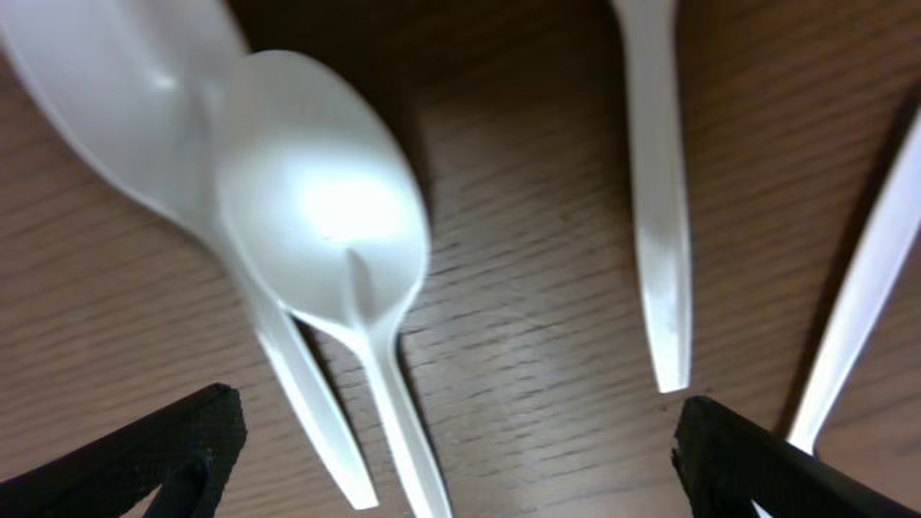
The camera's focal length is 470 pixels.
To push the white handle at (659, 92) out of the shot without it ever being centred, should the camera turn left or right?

Left

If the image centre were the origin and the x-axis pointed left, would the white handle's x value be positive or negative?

Negative

